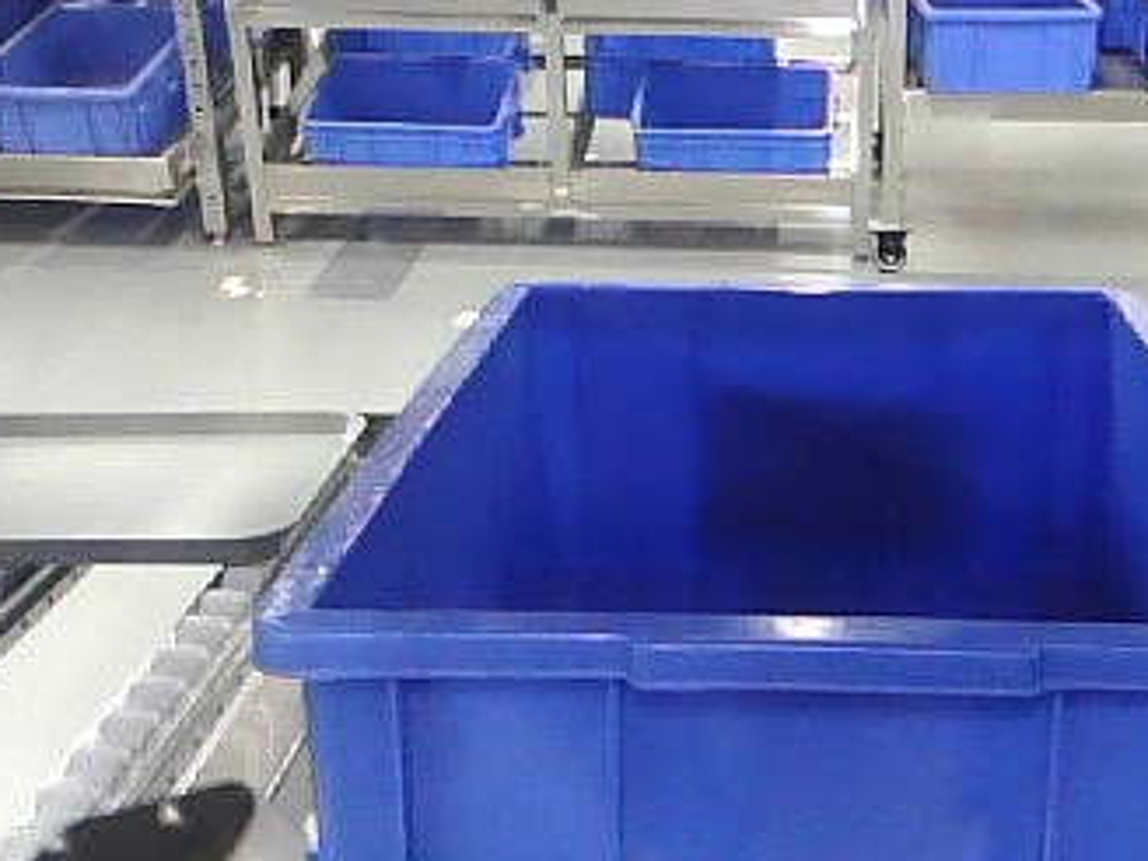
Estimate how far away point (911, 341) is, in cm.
95.9
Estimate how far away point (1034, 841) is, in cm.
54.6
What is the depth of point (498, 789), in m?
0.54
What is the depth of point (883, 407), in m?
0.97
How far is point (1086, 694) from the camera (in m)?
0.53
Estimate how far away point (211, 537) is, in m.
1.02
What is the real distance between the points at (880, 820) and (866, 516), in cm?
44.6
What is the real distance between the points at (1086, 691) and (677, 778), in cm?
13.1
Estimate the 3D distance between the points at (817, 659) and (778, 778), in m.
0.06
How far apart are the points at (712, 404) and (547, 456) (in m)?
0.10
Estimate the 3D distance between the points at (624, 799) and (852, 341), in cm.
45.7
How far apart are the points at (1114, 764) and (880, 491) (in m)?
0.45
